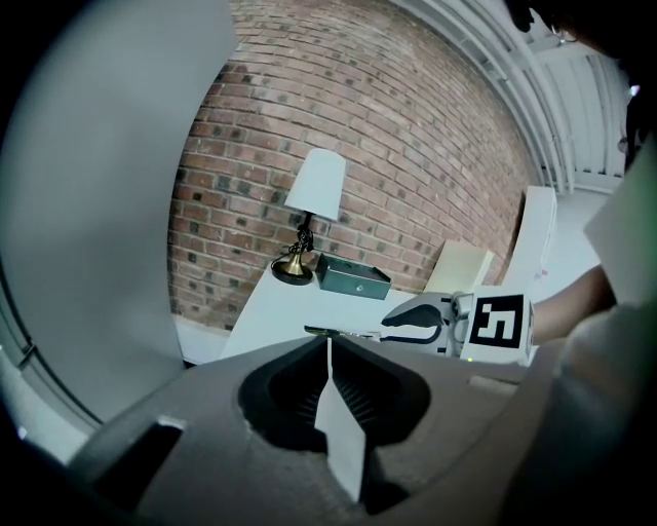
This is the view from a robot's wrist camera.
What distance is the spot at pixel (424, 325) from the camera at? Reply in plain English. Somewhere near 22.0 cm.
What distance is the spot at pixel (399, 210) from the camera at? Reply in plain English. Somewhere near 58.8 cm.
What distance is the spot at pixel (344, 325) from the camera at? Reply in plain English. Somewhere near 33.6 cm.
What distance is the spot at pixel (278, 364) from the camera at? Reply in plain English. Somewhere near 6.5 cm.
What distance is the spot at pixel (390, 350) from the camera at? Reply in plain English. Somewhere near 7.8 cm.
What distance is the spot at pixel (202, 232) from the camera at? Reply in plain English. Somewhere near 46.4 cm.
